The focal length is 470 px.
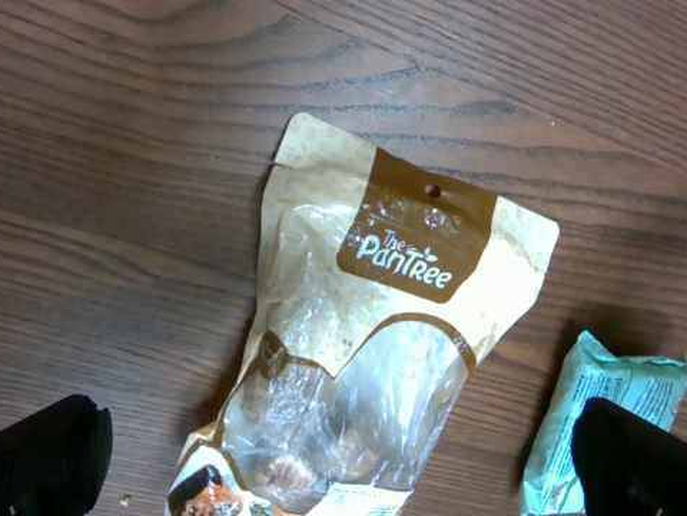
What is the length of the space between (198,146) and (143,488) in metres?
0.191

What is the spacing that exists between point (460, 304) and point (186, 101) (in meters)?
0.166

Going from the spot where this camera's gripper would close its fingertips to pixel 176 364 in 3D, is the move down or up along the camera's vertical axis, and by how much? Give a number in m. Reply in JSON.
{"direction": "down", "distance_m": 0.022}

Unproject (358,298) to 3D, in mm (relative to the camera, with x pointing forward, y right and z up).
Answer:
(224, 7, -20)

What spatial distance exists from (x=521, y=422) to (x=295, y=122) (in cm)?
22.5

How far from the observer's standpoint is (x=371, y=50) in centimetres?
21.5

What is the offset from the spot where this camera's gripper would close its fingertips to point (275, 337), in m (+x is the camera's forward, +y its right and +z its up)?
(0.117, -0.027, -0.002)

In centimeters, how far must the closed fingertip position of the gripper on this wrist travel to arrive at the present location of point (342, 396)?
13.5

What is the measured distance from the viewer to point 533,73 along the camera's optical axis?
0.764 feet

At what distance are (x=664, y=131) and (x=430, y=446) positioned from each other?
0.213 metres

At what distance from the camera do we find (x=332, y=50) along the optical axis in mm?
212

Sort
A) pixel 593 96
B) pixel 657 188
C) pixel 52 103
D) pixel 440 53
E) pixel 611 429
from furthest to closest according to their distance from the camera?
1. pixel 657 188
2. pixel 593 96
3. pixel 440 53
4. pixel 52 103
5. pixel 611 429

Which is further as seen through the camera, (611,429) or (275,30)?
(275,30)

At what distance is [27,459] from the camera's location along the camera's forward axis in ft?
0.231

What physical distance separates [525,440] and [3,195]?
0.318m

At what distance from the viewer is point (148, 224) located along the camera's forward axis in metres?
0.216

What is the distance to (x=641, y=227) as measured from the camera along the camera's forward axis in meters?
0.269

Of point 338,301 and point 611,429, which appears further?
point 338,301

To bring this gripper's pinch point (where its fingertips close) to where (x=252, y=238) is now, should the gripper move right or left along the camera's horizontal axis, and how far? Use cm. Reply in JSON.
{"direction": "left", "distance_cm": 4.0}

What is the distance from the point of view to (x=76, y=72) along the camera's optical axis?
0.194m

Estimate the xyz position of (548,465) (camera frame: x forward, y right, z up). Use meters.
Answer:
(0.279, 0.122, -0.123)

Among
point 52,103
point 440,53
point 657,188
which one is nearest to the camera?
point 52,103

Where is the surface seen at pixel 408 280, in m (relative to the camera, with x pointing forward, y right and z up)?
(0.231, 0.032, -0.011)

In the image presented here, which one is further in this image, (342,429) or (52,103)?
(342,429)

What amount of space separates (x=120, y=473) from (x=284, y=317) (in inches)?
5.50

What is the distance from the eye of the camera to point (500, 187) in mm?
246

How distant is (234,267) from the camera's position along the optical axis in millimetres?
230
